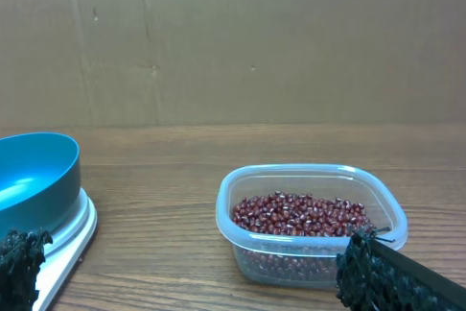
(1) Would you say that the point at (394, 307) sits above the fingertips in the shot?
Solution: no
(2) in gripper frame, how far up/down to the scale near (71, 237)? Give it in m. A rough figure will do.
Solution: down by 0.16 meters
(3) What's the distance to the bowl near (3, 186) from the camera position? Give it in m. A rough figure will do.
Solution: 0.39 meters
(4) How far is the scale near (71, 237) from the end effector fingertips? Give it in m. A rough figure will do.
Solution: 0.28 meters
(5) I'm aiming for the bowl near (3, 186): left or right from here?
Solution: left
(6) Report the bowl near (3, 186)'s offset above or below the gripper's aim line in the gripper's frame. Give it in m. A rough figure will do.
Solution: down by 0.15 meters
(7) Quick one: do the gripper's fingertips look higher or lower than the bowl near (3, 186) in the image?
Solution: lower
